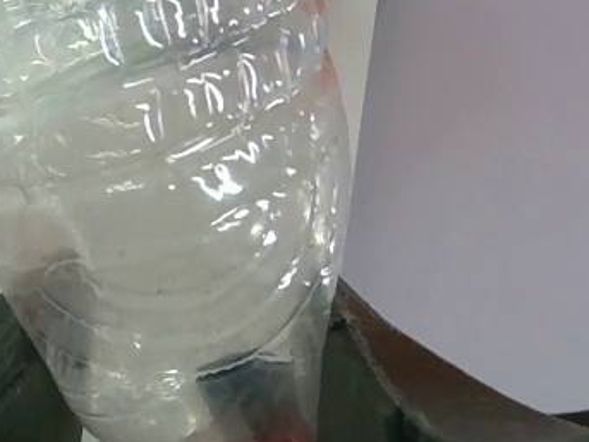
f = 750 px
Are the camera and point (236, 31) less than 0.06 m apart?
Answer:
no
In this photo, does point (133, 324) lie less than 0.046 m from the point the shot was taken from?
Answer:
no
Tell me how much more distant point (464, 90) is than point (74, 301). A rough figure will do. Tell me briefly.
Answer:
Approximately 0.81 m.
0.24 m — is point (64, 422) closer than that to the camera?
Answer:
yes
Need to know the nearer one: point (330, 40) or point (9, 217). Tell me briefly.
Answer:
Point (9, 217).
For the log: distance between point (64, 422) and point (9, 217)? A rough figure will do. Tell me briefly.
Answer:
0.04 m or so.
